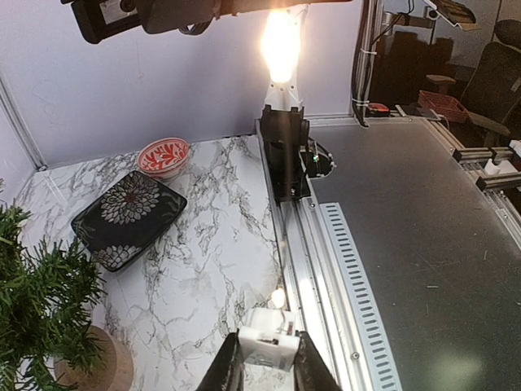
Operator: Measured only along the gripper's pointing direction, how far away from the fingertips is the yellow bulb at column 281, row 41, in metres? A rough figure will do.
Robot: It's 0.40 m.
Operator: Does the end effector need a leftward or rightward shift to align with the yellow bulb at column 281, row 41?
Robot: From what I can see, right.
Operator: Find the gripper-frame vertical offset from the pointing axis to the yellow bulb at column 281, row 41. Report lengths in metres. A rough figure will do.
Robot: Should be 0.16 m up.
